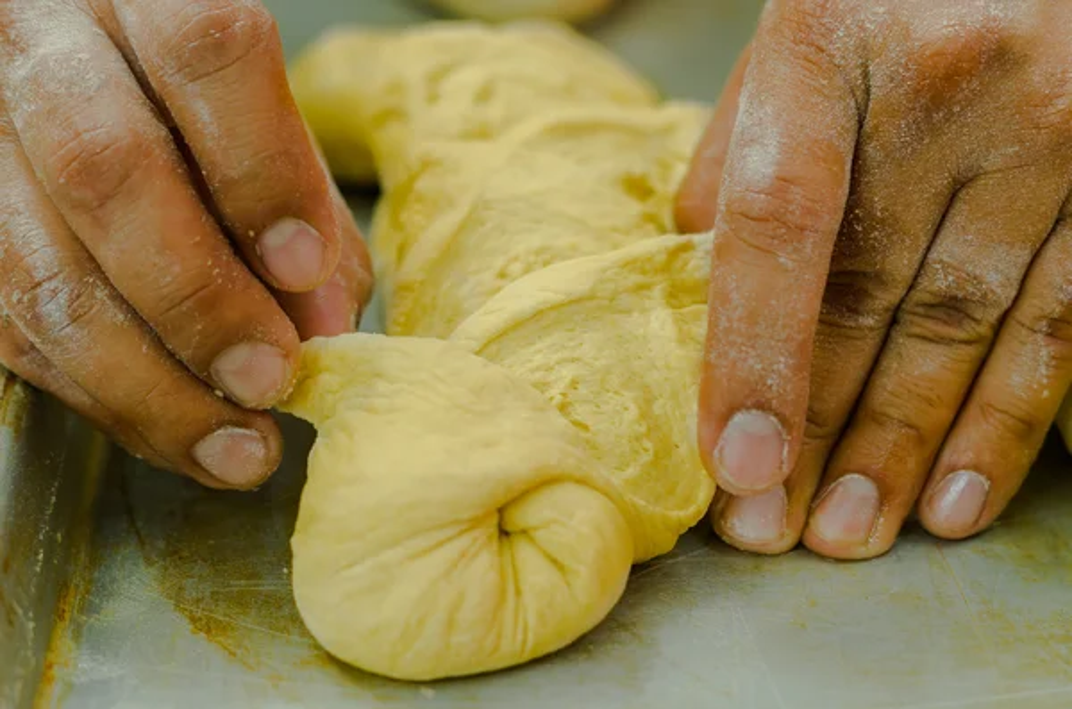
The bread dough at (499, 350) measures 75 millimeters across.
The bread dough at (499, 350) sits 317 millimeters from the camera.
